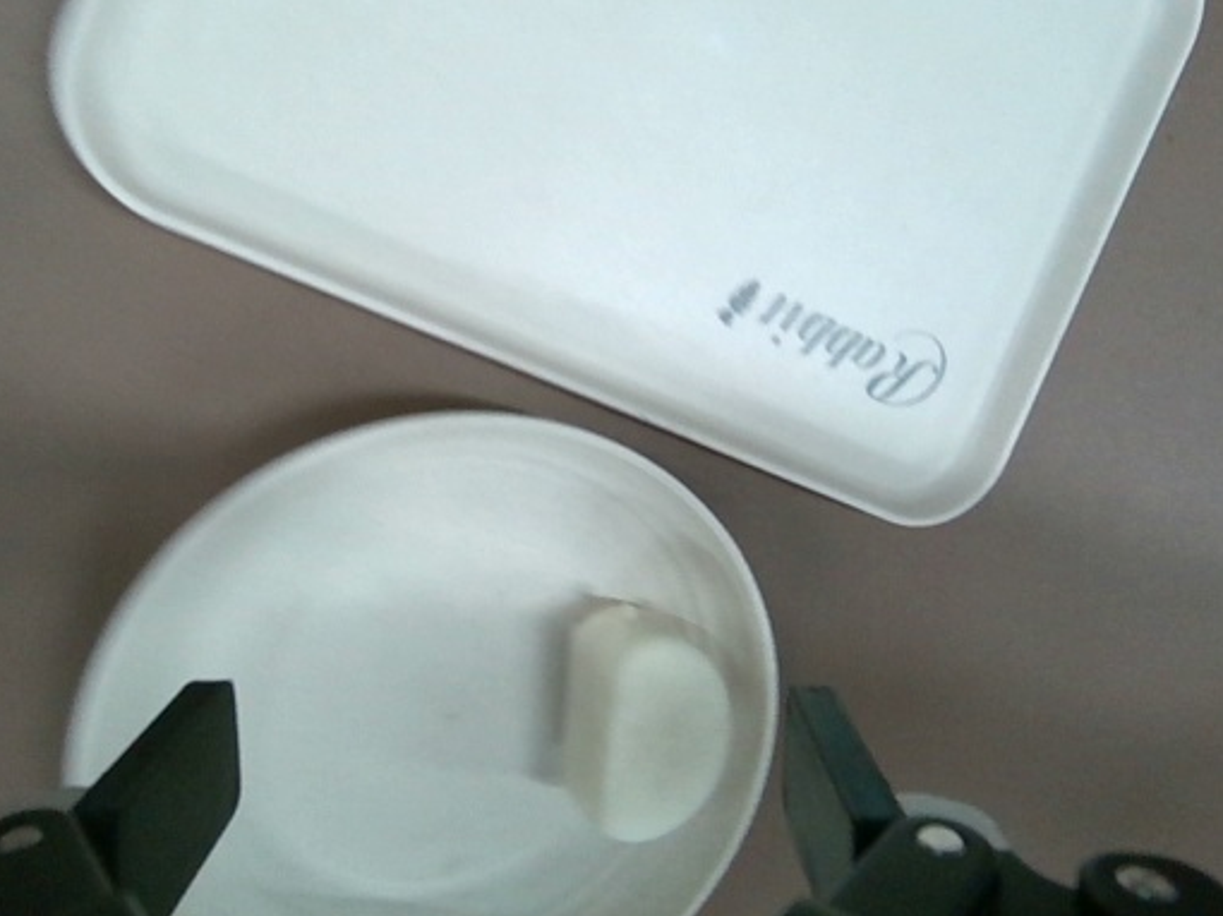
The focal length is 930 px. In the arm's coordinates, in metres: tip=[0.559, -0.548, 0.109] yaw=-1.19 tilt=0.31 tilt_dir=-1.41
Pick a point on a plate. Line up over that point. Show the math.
Plate: pixel (344, 646)
Going straight down, the gripper lands at: (419, 555)
Error right in the image ≈ -0.022 m
Error up in the image ≈ -0.025 m
Image right, in the arm's axes = (cos(yaw), sin(yaw)) = (cos(-1.19), sin(-1.19)) = (0.372, -0.928)
Image up, in the arm's axes = (-sin(yaw), cos(yaw)) = (0.928, 0.372)
Move = error right × image right + error up × image up = -0.022 × (0.372, -0.928) + (-0.025) × (0.928, 0.372) = (-0.031, 0.011) m
Target = tip + move = (0.559, -0.548) + (-0.031, 0.011) = (0.528, -0.537) m
Length of the move = √((-0.031)² + 0.011²) = 0.033 m
Lined up already (within 0.02 m)? 0.033 ≥ 0.02, so no
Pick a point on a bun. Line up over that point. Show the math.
Bun: pixel (641, 713)
Going straight down, the gripper lands at: (419, 555)
Error right in the image ≈ 0.056 m
Error up in the image ≈ -0.042 m
Image right, in the arm's axes = (cos(yaw), sin(yaw)) = (cos(-1.19), sin(-1.19)) = (0.372, -0.928)
Image up, in the arm's axes = (-sin(yaw), cos(yaw)) = (0.928, 0.372)
Move = error right × image right + error up × image up = 0.056 × (0.372, -0.928) + (-0.042) × (0.928, 0.372) = (-0.018, -0.068) m
Target = tip + move = (0.559, -0.548) + (-0.018, -0.068) = (0.541, -0.616) m
Length of the move = √((-0.018)² + (-0.068)²) = 0.070 m
Lined up already (within 0.02 m)? 0.070 ≥ 0.02, so no
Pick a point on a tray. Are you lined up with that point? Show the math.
Tray: pixel (636, 116)
Going straight down, the gripper lands at: (419, 555)
Error right in the image ≈ 0.068 m
Error up in the image ≈ 0.122 m
Image right, in the arm's axes = (cos(yaw), sin(yaw)) = (cos(-1.19), sin(-1.19)) = (0.372, -0.928)
Image up, in the arm's axes = (-sin(yaw), cos(yaw)) = (0.928, 0.372)
Move = error right × image right + error up × image up = 0.068 × (0.372, -0.928) + 0.122 × (0.928, 0.372) = (0.139, -0.018) m
Target = tip + move = (0.559, -0.548) + (0.139, -0.018) = (0.698, -0.566) m
Length of the move = √(0.139² + (-0.018)²) = 0.140 m
Lined up (within 0.02 m)? 0.140 ≥ 0.02, so no
